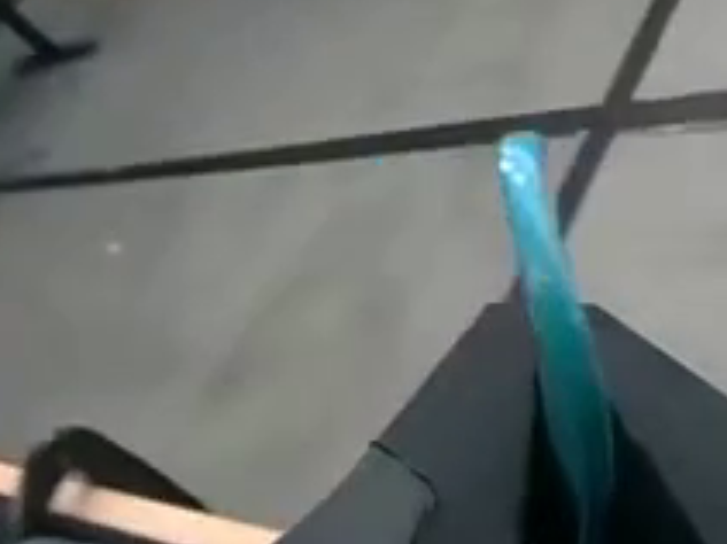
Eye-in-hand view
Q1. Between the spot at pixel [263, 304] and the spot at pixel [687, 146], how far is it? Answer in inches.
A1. 39.3 in.

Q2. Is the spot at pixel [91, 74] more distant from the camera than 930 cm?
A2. Nope.

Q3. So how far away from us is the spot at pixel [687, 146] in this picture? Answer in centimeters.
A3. 181.4 cm.

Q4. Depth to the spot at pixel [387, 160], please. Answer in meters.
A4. 2.442 m.

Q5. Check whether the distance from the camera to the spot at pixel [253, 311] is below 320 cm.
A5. Yep.

